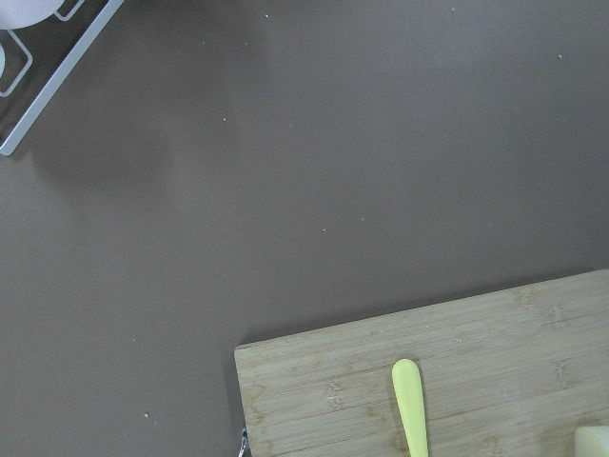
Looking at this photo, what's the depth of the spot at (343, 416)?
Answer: The spot at (343, 416) sits about 347 mm away.
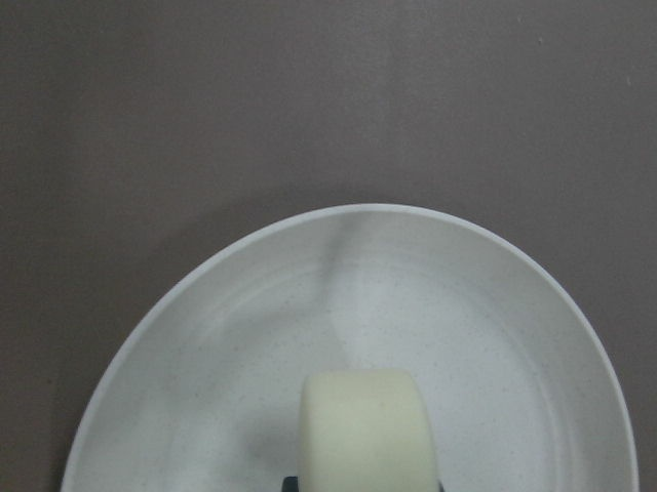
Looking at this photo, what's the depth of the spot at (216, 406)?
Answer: The spot at (216, 406) sits about 170 mm away.
